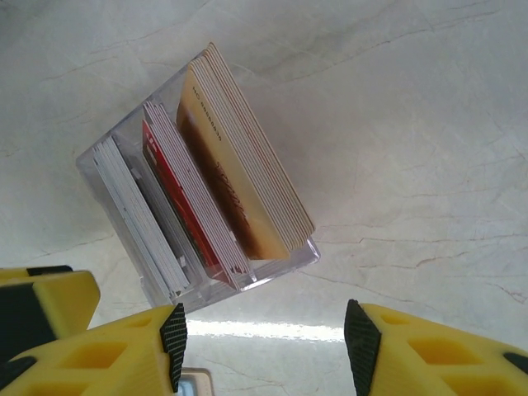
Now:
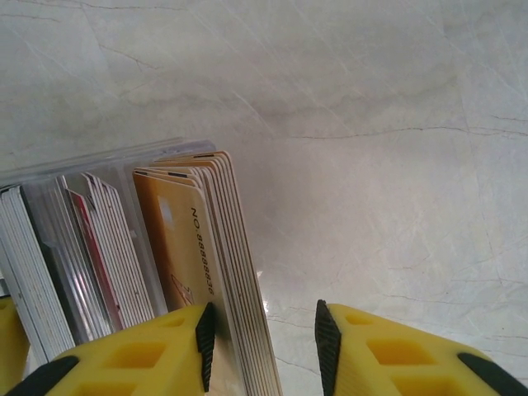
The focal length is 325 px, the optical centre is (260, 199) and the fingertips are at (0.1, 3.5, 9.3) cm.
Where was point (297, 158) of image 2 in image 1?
[292, 97]
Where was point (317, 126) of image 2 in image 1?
[301, 68]
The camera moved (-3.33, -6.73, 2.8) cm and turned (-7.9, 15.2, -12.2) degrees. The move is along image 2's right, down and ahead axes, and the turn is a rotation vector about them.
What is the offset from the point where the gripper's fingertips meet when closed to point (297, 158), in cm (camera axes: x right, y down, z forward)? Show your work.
In image 1: (292, 97)
Lens distortion: small
With the camera's turn undone = (292, 97) rotated by (7.9, -15.2, 12.2) degrees = (232, 46)
Shift in y = 46 - 158 = -112 px
Pixels from centre = 46 - 199 = -153 px
Depth = (focal length × move down - pixels from centre × move ahead) / shift = (325 × (-6.73) - (-153) × 2.8) / (-112) = (-2187.25 - (-428.4)) / (-112) = -1758.85 / (-112) = 15.7 cm
Right of the camera = (x - centre x) × depth / focal length = (297 - 260) × 15.7 / 325 = 1.8 cm
Down from the camera = (y - centre y) × depth / focal length = (158 - 199) × 15.7 / 325 = -2.0 cm
Offset = (right, down, depth) - fingertips = (1.8, -2.0, 15.7) - (0.1, 3.5, 9.3) = (1.7, -5.5, 6.4) cm
Would closing now pinch that exact spot? no
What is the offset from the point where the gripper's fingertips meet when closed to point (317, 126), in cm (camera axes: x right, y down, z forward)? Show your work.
In image 1: (301, 68)
Lens distortion: small
With the camera's turn undone = (301, 68) rotated by (7.9, -15.2, 12.2) degrees = (248, 18)
Shift in y = 18 - 126 = -108 px
Pixels from centre = 18 - 199 = -181 px
Depth = (focal length × move down - pixels from centre × move ahead) / shift = (325 × (-6.73) - (-181) × 2.8) / (-108) = (-2187.25 - (-506.8)) / (-108) = -1680.45 / (-108) = 15.6 cm
Right of the camera = (x - centre x) × depth / focal length = (317 - 260) × 15.6 / 325 = 2.7 cm
Down from the camera = (y - centre y) × depth / focal length = (126 - 199) × 15.6 / 325 = -3.5 cm
Offset = (right, down, depth) - fingertips = (2.7, -3.5, 15.6) - (0.1, 3.5, 9.3) = (2.6, -7.0, 6.3) cm
Would closing now pinch that exact spot? no
